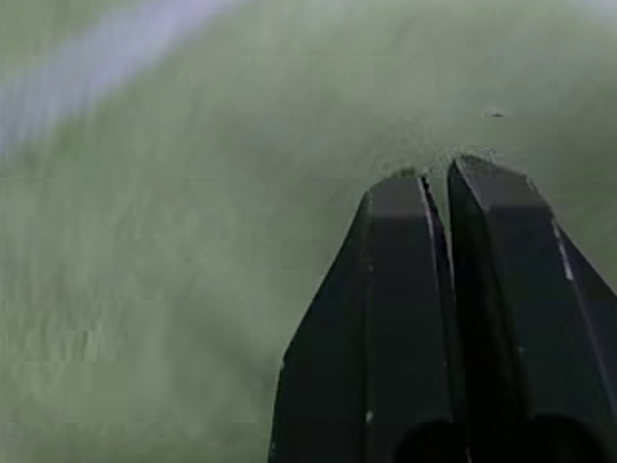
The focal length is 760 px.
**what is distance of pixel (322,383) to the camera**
Its depth is about 2.6 inches.

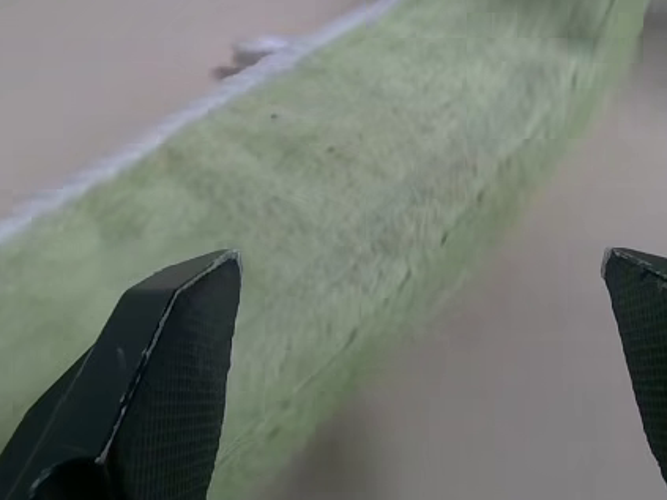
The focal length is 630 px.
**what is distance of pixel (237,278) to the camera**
Its depth is about 4.1 inches.

